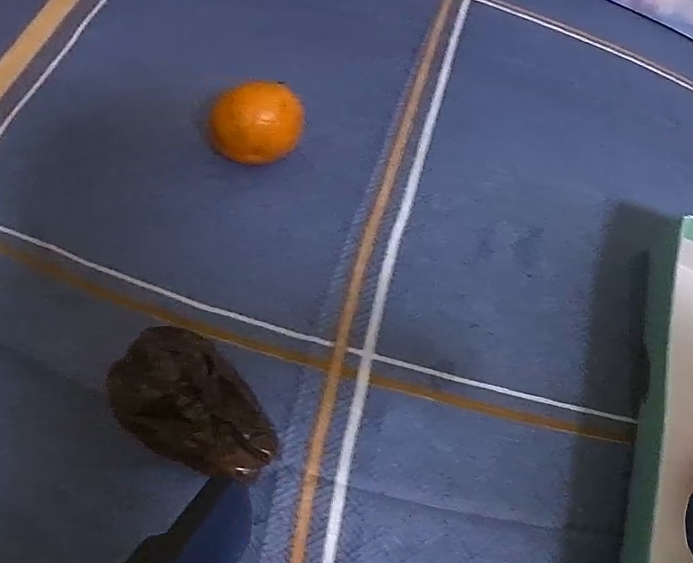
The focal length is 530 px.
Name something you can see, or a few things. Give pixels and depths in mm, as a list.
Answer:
- dark brown fruit [186, 405]: 139 mm

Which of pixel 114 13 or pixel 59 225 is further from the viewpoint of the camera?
pixel 114 13

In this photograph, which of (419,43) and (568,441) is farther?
(419,43)

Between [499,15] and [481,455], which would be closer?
[481,455]

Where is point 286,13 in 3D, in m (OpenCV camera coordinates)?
(-0.038, -0.139, 0.249)

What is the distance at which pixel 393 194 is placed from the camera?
0.203 metres

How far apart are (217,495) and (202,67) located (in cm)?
19.8

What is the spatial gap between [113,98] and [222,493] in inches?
7.61

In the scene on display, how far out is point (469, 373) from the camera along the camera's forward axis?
174 mm

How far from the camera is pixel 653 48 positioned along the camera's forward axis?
277mm

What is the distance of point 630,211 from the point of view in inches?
8.27

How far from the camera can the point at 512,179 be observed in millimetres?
211

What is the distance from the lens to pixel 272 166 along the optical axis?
0.673 ft

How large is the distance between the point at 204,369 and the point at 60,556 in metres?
0.084

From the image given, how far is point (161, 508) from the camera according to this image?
0.484 feet

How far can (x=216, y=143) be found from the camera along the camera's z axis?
0.636 feet

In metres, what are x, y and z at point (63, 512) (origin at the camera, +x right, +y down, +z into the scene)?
(-0.098, 0.071, 0.143)

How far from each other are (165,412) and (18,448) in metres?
0.070
